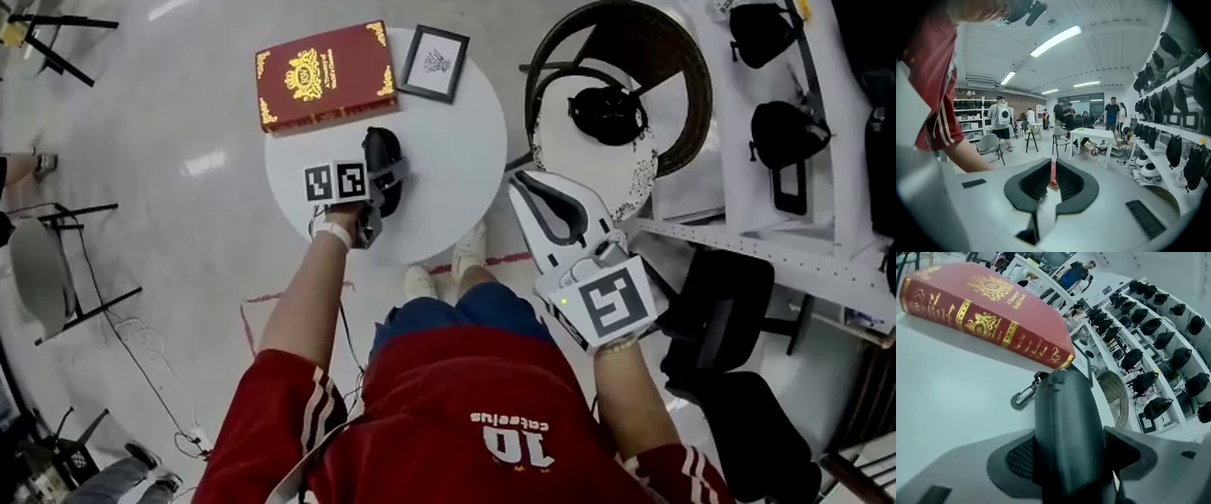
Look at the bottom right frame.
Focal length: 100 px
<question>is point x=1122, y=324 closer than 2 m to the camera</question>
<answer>Yep</answer>
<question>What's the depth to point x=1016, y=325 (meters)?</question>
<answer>I'd say 0.105 m.</answer>
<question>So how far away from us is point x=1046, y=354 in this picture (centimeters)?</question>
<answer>That's 14.3 cm.</answer>
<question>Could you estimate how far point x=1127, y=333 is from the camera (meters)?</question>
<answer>It's roughly 0.856 m from the lens.</answer>
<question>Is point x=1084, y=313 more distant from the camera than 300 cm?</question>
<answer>Nope</answer>
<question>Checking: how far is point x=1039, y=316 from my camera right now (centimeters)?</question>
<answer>15.6 cm from the camera.</answer>
